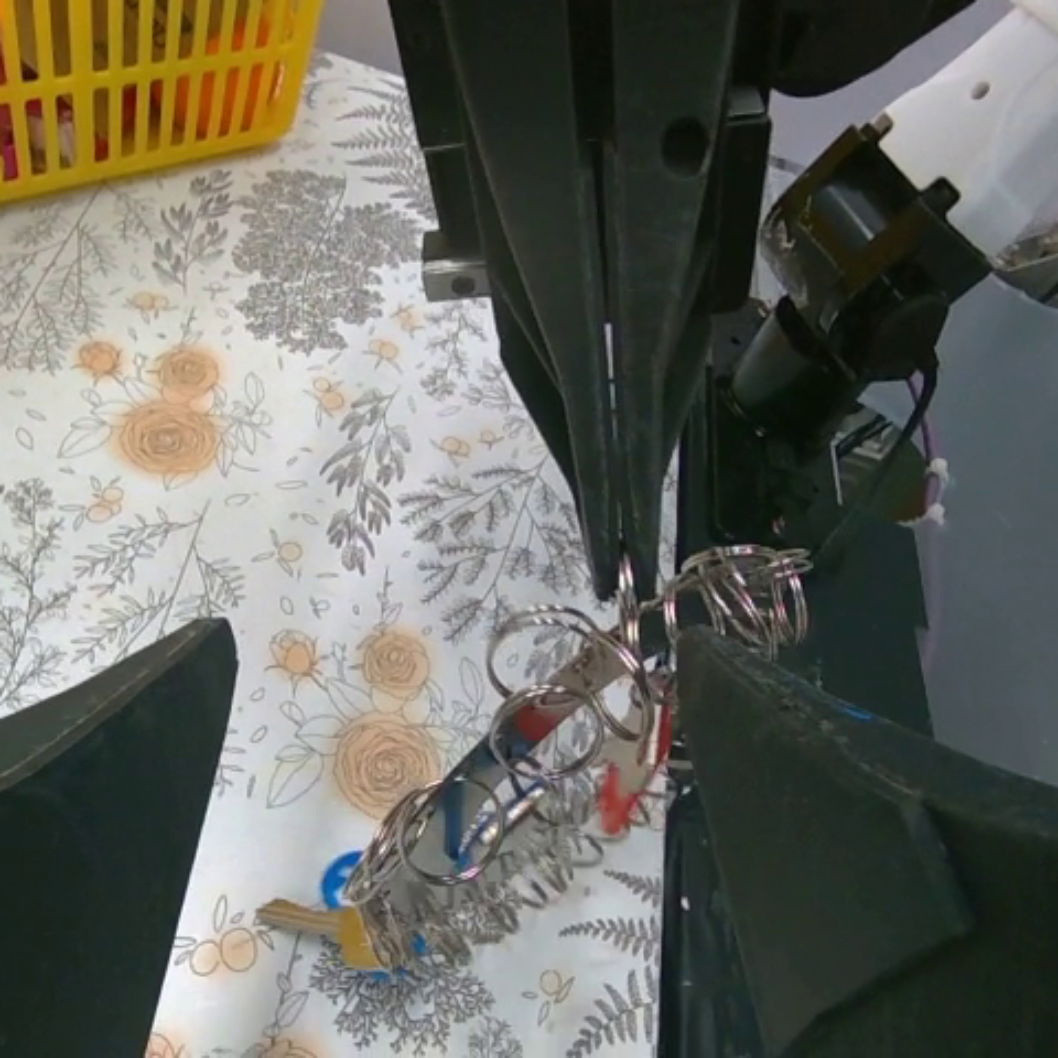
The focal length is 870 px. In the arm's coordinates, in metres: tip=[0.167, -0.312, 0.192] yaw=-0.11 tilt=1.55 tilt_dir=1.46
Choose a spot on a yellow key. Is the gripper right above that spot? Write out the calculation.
Yellow key: pixel (342, 924)
Going straight down, the gripper lands at: (336, 906)
Error right in the picture ≈ 0.002 m
Error up in the picture ≈ -0.008 m
Picture right, in the arm's axes = (cos(yaw), sin(yaw)) = (cos(-0.11), sin(-0.11)) = (0.994, -0.110)
Picture up, in the arm's axes = (-sin(yaw), cos(yaw)) = (0.110, 0.994)
Move = error right × picture right + error up × picture up = 0.002 × (0.994, -0.110) + (-0.008) × (0.110, 0.994) = (0.001, -0.008) m
Target = tip + move = (0.167, -0.312) + (0.001, -0.008) = (0.168, -0.320) m
Length of the move = √(0.001² + (-0.008)²) = 0.008 m
Lined up (within 0.02 m)? 0.008 < 0.02, so yes
